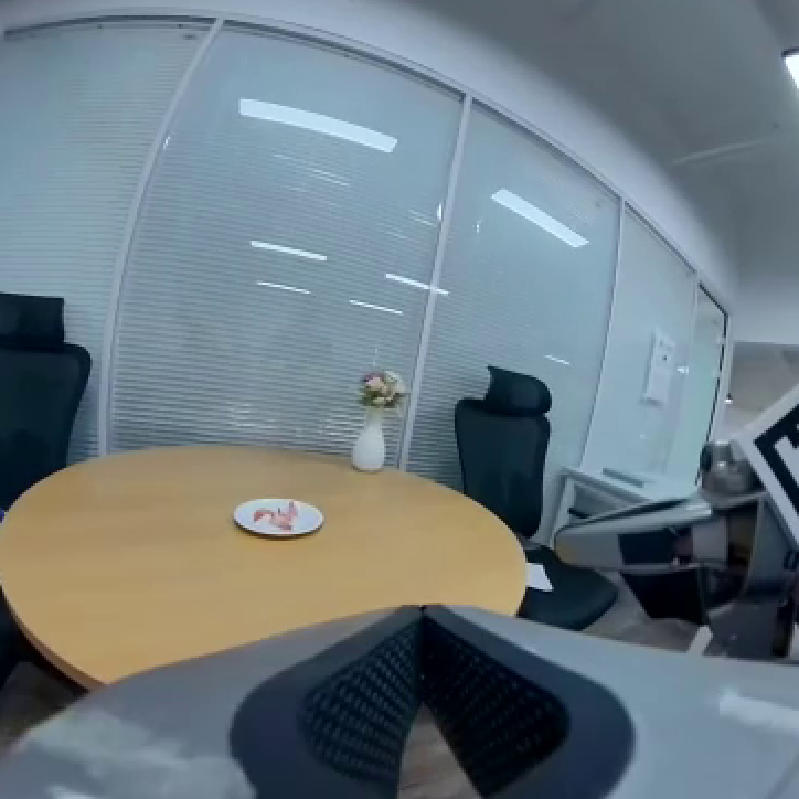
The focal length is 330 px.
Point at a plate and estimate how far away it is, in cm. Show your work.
Pixel: (277, 515)
Endpoints: (235, 518), (323, 518)
Apparent span = 323 − 235 = 88 px
True span ≈ 15.1 cm
Depth = focal length × true span / apparent span = 330 × 15.1 / 88 = 56.6 cm
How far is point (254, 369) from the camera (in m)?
1.057
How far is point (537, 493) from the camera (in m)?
1.314
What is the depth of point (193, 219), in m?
0.877
